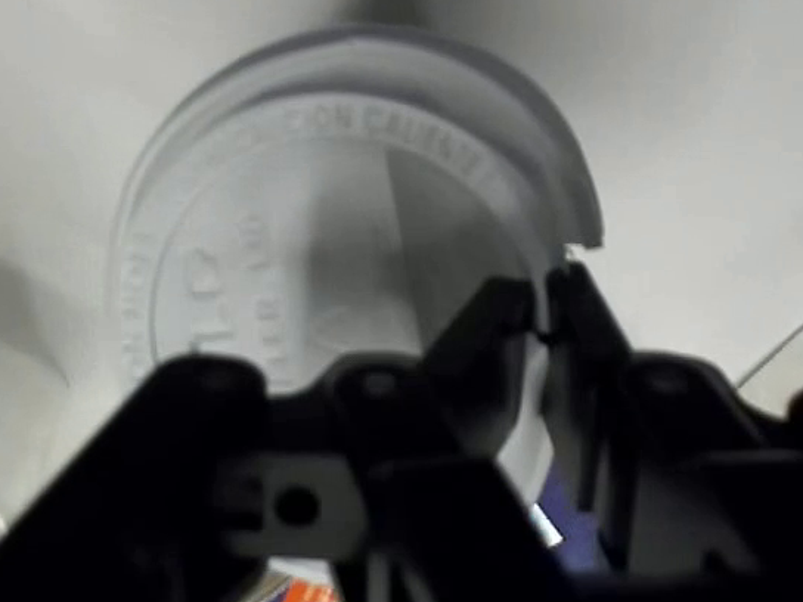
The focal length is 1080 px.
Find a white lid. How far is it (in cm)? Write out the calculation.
Location: (288, 247)
Endpoints: (109, 268), (569, 132)
Apparent size = sqrt((569 - 109)^2 + (268 - 132)^2) = 480 px
Physical size ≈ 8.8 cm
Distance from the camera = focal length * physical size / apparent size = 1080 * 8.8 / 480 = 19.8 cm
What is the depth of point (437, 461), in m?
0.106
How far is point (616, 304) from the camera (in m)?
0.337
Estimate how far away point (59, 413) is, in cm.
35.2
